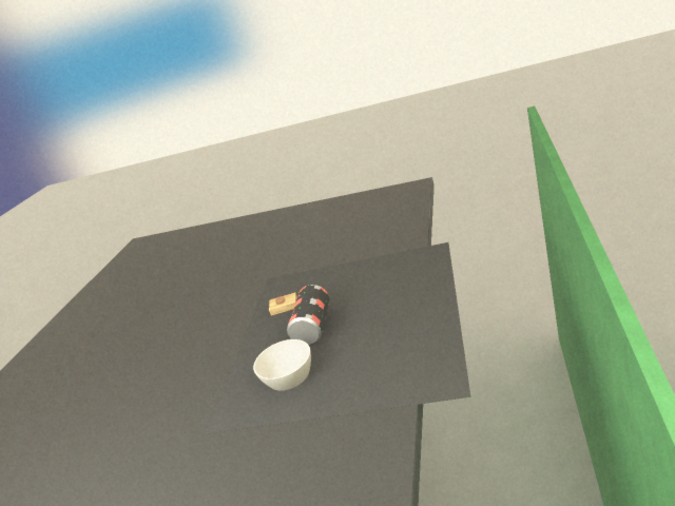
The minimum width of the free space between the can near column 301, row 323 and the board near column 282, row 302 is 0.034 m.
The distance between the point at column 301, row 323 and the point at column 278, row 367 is 0.091 m.
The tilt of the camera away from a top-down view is 64°.
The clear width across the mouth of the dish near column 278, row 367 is 0.102 m.
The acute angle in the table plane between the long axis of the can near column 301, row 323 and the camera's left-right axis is 82°.
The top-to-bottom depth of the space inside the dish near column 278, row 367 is 0.034 m.
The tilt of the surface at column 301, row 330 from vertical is 0°.
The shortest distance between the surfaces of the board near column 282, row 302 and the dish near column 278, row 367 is 0.171 m.
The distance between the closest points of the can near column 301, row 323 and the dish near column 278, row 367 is 0.024 m.
